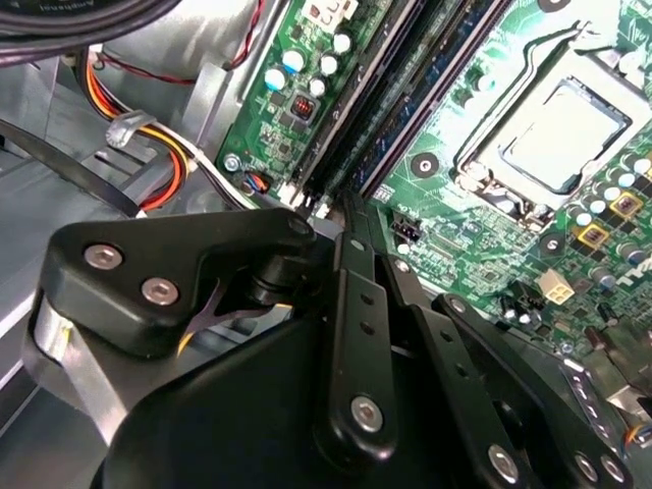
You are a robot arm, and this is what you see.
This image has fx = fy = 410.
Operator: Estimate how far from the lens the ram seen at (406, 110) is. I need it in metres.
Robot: 0.158 m
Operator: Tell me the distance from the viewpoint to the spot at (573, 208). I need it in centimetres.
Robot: 17.9 cm
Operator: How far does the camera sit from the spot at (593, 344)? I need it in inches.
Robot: 8.4 in
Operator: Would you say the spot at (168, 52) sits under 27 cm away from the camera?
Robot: yes
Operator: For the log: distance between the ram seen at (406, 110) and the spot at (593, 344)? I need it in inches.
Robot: 6.4 in
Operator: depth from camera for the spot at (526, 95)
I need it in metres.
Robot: 0.155 m
